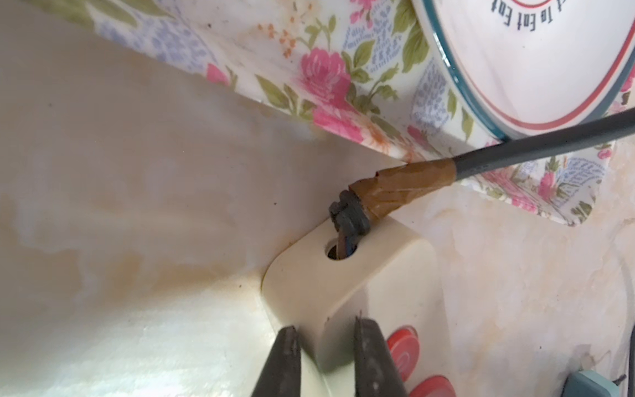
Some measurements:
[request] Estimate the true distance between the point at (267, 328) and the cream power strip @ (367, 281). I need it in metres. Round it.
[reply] 0.04 metres
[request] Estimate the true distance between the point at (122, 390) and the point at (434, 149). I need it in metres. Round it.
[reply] 0.11 metres
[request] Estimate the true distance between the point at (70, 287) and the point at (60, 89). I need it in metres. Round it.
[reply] 0.04 metres
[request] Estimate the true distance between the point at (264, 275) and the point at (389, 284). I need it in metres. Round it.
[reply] 0.04 metres
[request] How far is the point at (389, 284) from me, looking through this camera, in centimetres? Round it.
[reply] 10 centimetres
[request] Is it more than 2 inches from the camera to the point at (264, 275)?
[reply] yes
